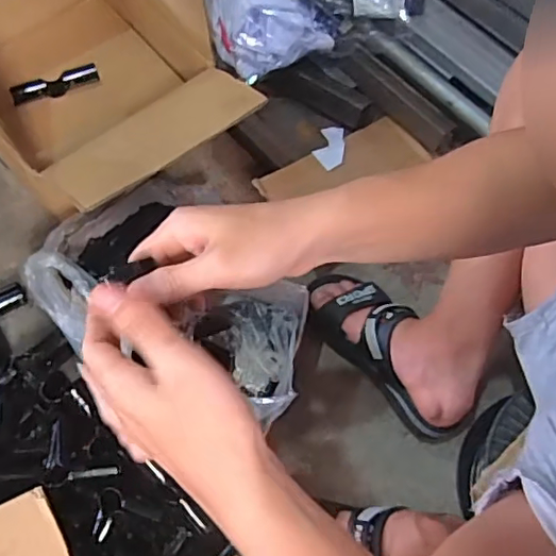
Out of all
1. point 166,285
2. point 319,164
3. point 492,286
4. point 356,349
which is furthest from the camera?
point 319,164

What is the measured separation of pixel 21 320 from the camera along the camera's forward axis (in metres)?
0.814

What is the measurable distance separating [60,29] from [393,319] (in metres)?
0.681

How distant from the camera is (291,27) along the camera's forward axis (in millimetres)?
892

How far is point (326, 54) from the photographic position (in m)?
0.950

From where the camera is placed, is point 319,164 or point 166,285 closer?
point 166,285

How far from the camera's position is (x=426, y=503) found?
29.21 inches

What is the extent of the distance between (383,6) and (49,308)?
62.6 cm

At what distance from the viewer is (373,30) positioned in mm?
914

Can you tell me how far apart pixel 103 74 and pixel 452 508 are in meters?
0.766

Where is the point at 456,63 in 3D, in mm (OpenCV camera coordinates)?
(267, -321, 931)

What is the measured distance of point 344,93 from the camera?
95.1 centimetres

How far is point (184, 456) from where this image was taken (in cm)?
31.5

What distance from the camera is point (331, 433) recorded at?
2.560 ft

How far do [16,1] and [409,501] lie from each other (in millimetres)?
882

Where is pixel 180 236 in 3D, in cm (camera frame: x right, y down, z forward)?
(-6.3, -2.7, 39.8)

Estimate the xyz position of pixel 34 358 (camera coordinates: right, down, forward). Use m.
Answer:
(-0.310, 0.103, 0.778)

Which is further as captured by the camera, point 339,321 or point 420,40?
point 420,40

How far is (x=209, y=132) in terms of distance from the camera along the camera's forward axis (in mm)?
723

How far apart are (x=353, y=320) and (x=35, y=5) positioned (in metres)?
0.667

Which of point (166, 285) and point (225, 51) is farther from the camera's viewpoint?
point (225, 51)

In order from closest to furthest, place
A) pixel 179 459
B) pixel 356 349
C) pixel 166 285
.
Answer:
1. pixel 179 459
2. pixel 166 285
3. pixel 356 349

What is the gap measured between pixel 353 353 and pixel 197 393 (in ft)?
1.596
